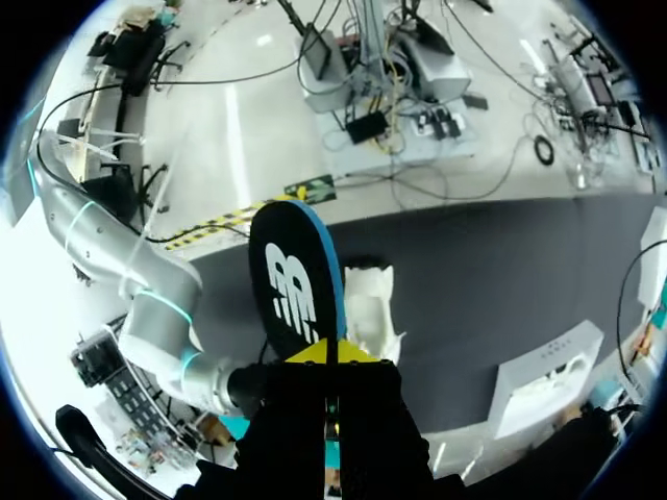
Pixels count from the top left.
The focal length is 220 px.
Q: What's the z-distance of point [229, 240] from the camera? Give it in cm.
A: The depth is 138.6 cm.
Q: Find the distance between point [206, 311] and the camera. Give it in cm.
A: 58.4 cm from the camera.
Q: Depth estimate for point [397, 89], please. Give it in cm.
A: About 78.8 cm.
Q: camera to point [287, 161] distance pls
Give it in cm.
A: Its depth is about 117.4 cm.
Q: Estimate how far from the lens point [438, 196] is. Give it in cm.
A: About 101.7 cm.
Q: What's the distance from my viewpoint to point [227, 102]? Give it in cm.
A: Approximately 116.9 cm.
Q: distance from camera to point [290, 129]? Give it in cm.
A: Its depth is about 112.3 cm.
